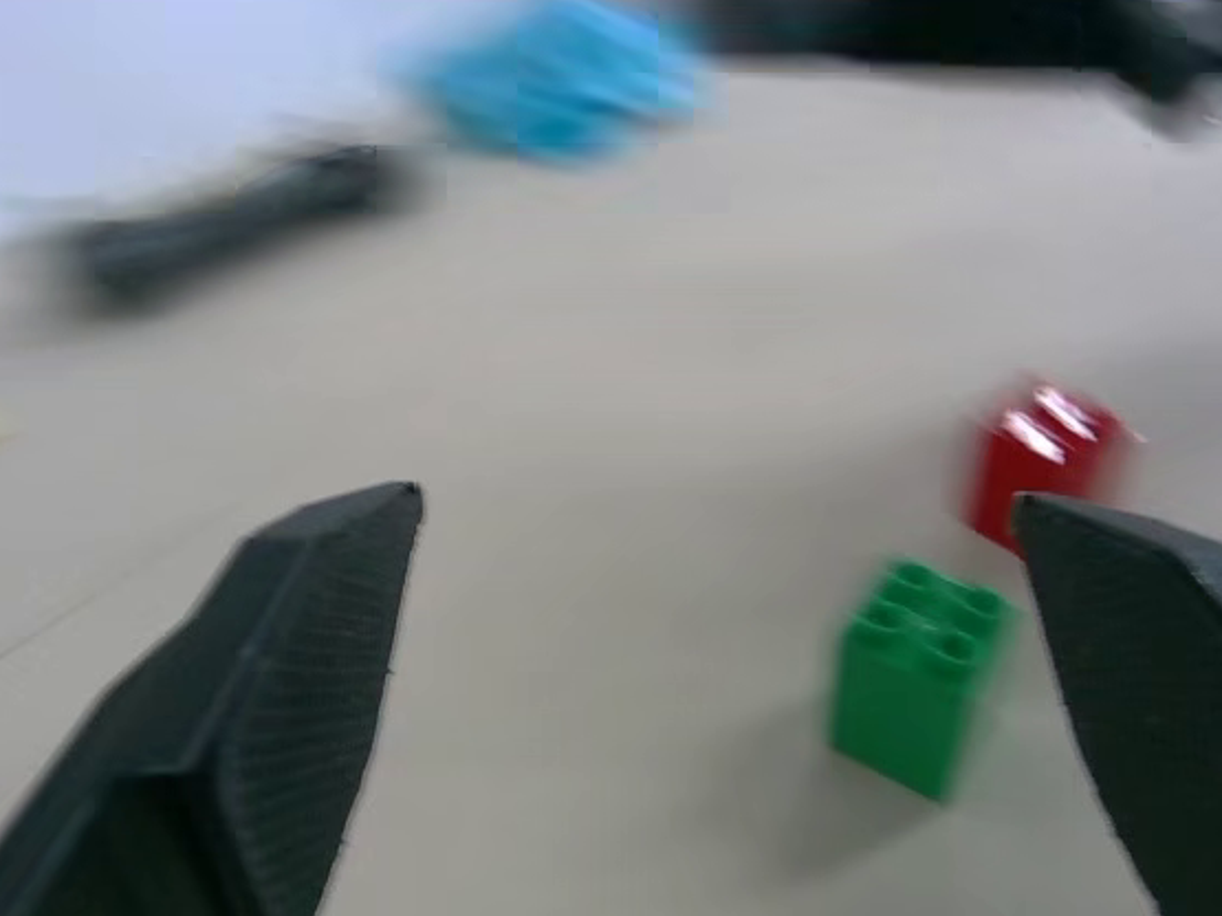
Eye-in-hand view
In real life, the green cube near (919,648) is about 48 millimetres long.
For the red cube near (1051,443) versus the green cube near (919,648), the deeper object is the red cube.
